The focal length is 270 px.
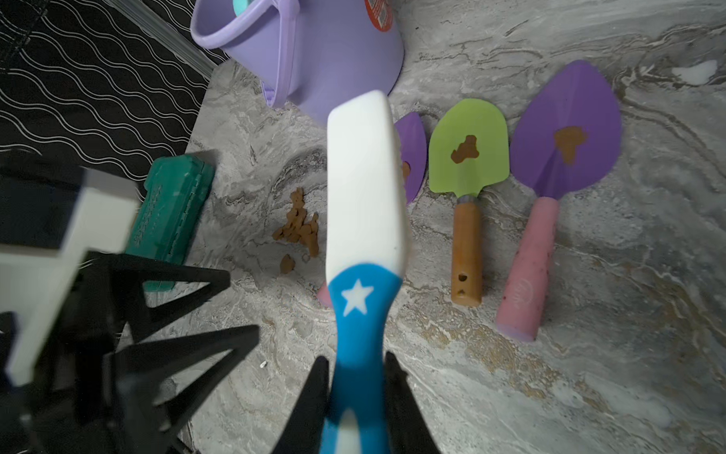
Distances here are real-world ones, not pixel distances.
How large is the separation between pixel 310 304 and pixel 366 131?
0.242 metres

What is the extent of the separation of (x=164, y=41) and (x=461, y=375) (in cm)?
91.3

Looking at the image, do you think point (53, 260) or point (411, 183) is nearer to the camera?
point (53, 260)

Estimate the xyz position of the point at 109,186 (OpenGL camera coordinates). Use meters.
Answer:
(-0.120, 0.018, -0.122)

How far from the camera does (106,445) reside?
0.138 meters

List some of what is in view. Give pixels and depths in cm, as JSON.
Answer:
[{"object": "orange-red sticker", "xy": [379, 6], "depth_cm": 27.5}, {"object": "white star", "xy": [356, 296], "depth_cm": 9.3}, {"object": "white-and-blue plastic brush", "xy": [363, 183], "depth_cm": 11.4}, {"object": "lilac plastic bucket", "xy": [337, 60], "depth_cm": 27.1}]

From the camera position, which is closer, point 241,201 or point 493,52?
point 493,52

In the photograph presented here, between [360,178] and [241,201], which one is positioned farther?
[241,201]

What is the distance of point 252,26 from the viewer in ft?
0.709

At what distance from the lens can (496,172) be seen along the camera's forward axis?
0.245 meters

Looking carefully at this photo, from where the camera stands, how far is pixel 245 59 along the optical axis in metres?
0.250

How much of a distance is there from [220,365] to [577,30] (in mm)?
397

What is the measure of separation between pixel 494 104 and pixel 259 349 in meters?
0.378

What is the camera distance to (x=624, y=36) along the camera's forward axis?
229 mm

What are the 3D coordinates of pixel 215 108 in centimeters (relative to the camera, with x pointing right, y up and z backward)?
(-35.2, 26.3, -61.8)

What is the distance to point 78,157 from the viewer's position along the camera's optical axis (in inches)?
20.77

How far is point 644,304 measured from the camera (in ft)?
0.597

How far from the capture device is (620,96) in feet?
0.720
